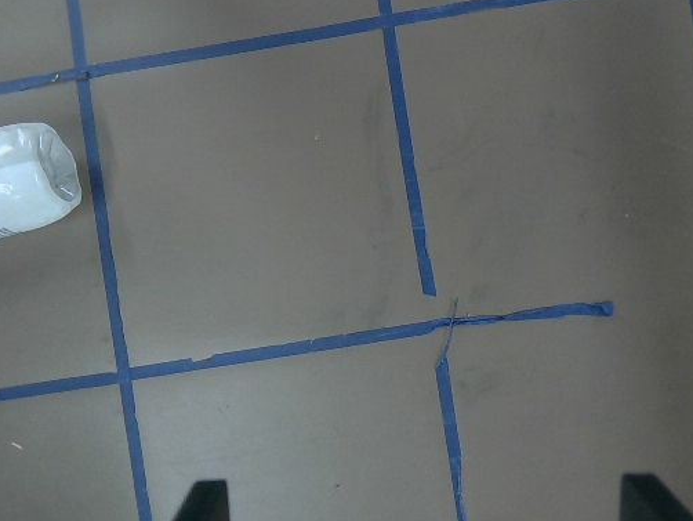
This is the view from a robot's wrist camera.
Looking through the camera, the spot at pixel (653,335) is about 47.9 cm away.
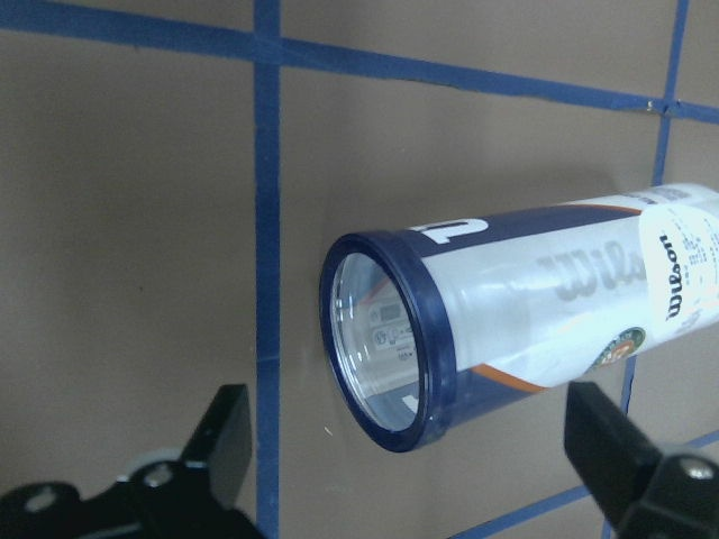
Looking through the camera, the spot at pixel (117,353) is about 18.5 cm away.
